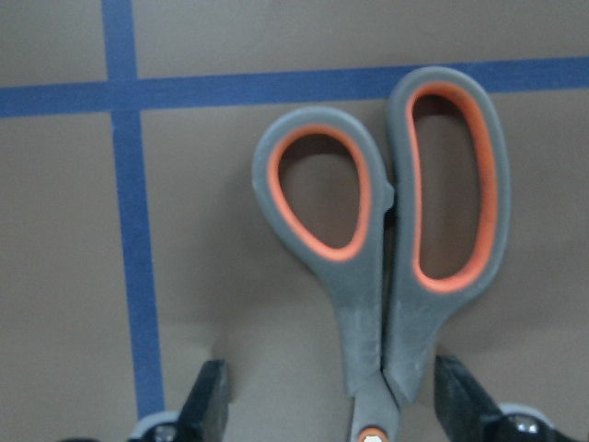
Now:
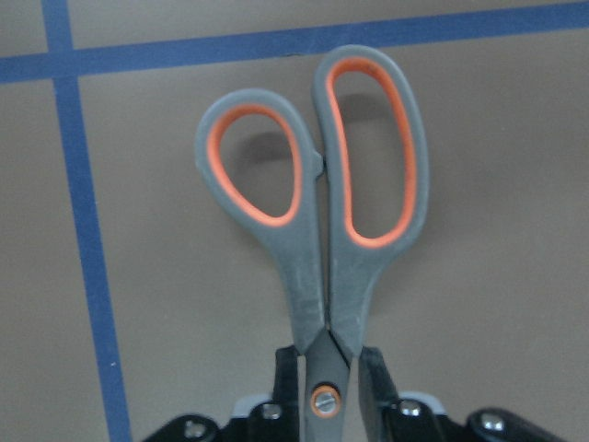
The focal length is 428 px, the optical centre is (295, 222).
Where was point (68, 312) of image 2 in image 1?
[109, 386]
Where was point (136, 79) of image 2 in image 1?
[210, 117]
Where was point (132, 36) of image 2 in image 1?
[209, 66]
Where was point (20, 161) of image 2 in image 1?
[65, 206]
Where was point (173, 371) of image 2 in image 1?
out of view
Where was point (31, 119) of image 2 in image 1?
[82, 157]
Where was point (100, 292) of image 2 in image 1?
[149, 365]
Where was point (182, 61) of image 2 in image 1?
[266, 98]
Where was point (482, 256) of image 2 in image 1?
out of view
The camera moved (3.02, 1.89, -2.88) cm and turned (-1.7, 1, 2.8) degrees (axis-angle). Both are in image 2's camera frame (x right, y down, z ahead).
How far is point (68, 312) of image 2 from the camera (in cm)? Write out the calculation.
In image 1: (109, 386)
Lens distortion: small
With the camera's turn undone = (109, 386) rotated by (1.7, -1, -2.8) degrees = (110, 382)
Parallax in y = 382 - 312 = 70 px
Pixels from centre = 382 - 222 = 160 px
Depth = (focal length * move down - pixels from centre * move ahead) / parallax = (428 * 1.89 - 160 * (-2.88)) / 70 = (808.92 - (-460.8)) / 70 = 1269.72 / 70 = 18.1 cm
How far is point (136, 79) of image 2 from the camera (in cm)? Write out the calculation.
In image 1: (210, 117)
Lens distortion: small
With the camera's turn undone = (210, 117) rotated by (1.7, -1, -2.8) degrees = (196, 108)
Parallax in x = 196 - 136 = 60 px
Pixels from centre = 196 - 295 = -99 px
Depth = (focal length * move right - pixels from centre * move ahead) / parallax = (428 * 3.02 - (-99) * (-2.88)) / 60 = (1292.56 - 285.12) / 60 = 1007.44 / 60 = 16.8 cm
